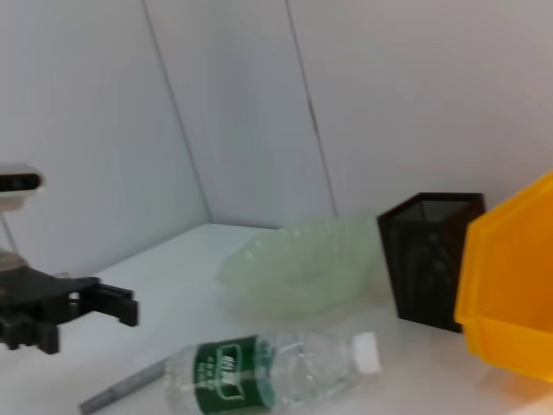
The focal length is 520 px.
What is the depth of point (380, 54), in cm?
62.6
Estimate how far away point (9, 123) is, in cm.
86.9
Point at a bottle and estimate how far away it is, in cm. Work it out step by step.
Pixel: (277, 372)
Edge pixels: (166, 382), (379, 364)
Size in pixels = sqrt((379 - 166)**2 + (382 - 364)**2) = 214 px
Real size ~ 17.5 cm
Distance from the camera = focal length * real size / size in pixels = 520 * 17.5 / 214 = 42.5 cm
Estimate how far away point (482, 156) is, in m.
0.578
